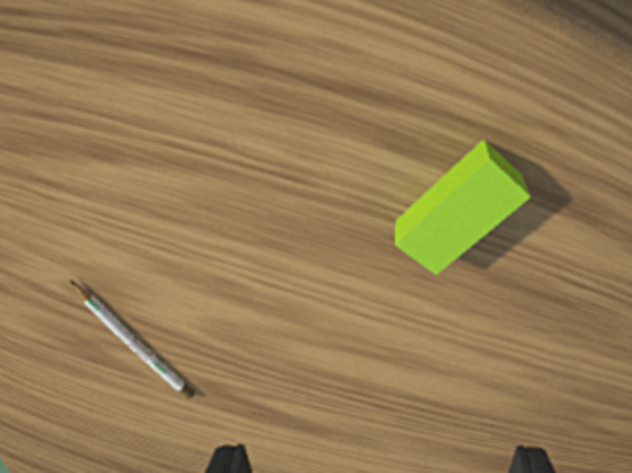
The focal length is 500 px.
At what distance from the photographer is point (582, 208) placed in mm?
230

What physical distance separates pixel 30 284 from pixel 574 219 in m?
0.366

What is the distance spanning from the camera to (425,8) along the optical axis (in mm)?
191

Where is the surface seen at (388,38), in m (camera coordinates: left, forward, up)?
(-0.029, 0.201, 0.086)

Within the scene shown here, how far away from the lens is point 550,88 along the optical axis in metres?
0.199

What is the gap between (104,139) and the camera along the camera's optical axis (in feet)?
0.827

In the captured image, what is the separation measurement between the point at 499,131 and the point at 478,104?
17 millimetres

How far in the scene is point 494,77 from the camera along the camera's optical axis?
202mm

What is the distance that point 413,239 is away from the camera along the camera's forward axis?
234 mm

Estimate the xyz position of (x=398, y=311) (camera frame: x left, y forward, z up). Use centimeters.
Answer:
(-4.9, 29.1, -4.5)

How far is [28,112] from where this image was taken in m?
0.248

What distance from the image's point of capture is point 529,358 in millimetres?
298
